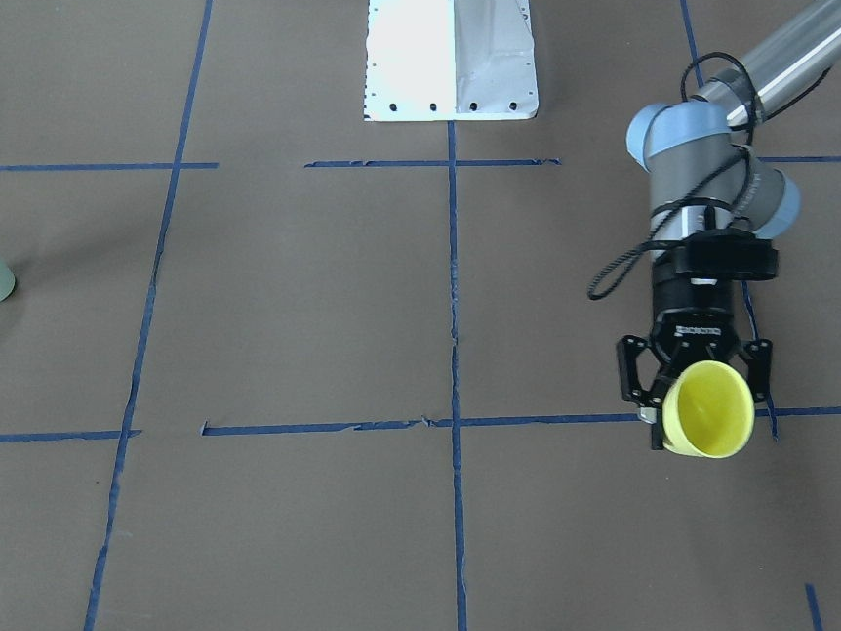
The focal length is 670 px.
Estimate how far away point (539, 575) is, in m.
0.77
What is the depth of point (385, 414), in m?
0.84
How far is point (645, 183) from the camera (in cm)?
100.0
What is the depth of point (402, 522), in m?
0.78
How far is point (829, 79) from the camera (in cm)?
110.0
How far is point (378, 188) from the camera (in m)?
0.97
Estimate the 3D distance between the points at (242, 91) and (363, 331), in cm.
45.5
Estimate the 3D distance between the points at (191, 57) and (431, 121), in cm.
40.1
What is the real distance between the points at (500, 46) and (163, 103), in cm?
52.4
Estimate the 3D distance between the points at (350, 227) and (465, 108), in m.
0.26
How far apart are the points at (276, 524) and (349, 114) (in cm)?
60.7
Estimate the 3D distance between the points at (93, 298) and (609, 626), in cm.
76.6
